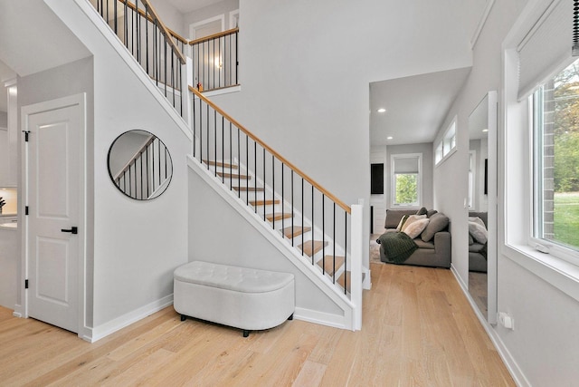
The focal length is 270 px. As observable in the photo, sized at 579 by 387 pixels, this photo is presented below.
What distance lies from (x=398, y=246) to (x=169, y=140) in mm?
3761

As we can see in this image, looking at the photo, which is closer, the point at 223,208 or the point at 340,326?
the point at 340,326

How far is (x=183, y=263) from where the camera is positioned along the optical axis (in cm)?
312

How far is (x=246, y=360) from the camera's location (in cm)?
198

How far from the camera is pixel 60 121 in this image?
2410mm

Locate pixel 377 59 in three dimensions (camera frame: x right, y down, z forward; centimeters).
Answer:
(109, -166, 340)

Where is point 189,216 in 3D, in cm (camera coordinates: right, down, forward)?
(-115, 26, 317)

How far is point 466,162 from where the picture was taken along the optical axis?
3.12 m

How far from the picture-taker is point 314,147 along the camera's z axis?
3764mm

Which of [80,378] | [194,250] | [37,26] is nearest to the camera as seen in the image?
[80,378]

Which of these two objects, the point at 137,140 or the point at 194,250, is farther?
the point at 194,250

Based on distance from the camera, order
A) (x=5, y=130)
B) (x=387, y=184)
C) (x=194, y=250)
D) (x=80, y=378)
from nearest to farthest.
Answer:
1. (x=80, y=378)
2. (x=194, y=250)
3. (x=5, y=130)
4. (x=387, y=184)

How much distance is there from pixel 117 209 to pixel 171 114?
1168mm

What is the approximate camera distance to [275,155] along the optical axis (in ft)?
9.18

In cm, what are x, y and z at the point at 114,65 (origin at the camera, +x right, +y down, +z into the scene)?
(-153, -111, 239)

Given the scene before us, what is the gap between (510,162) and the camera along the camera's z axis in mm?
1940

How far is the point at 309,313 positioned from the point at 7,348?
2388mm

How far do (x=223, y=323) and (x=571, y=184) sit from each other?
252cm

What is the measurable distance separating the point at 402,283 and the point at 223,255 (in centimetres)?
241

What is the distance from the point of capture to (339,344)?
2178mm

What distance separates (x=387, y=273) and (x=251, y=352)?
9.00 feet

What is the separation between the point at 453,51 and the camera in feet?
10.2

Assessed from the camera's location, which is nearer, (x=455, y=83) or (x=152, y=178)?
(x=152, y=178)
